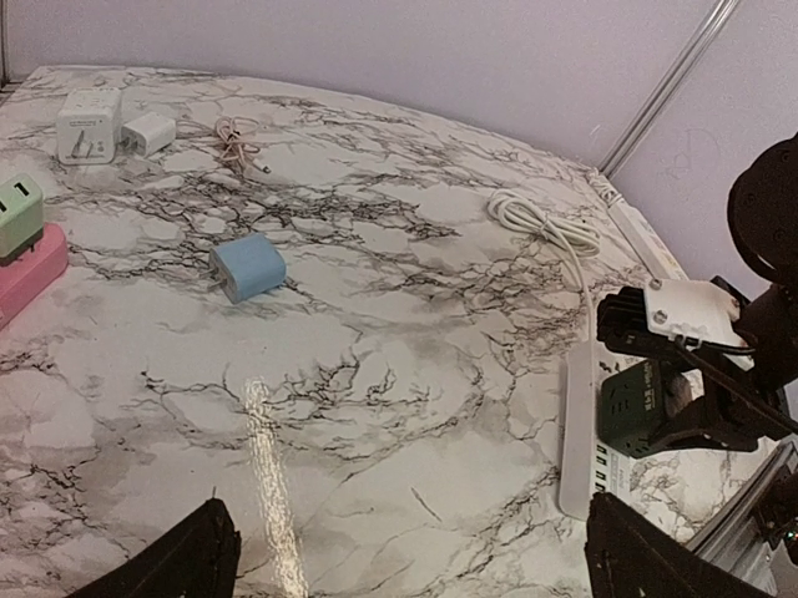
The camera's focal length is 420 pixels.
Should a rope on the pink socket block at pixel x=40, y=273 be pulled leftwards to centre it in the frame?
No.

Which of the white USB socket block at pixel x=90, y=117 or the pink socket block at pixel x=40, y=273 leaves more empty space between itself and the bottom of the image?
The white USB socket block.

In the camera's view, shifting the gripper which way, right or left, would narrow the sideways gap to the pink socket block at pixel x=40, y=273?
Left.

